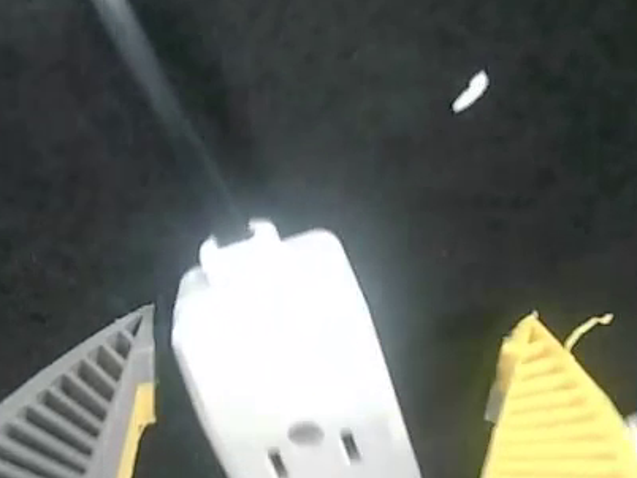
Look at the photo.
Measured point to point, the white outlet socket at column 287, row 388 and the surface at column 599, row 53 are 7 centimeters apart.
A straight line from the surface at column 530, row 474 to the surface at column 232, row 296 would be 5 centimeters long.
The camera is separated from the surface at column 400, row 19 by 10 centimeters.
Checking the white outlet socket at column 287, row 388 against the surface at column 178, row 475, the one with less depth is the white outlet socket at column 287, row 388.
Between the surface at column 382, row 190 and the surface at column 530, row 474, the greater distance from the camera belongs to the surface at column 382, row 190.
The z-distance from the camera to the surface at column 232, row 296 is 11 centimeters.
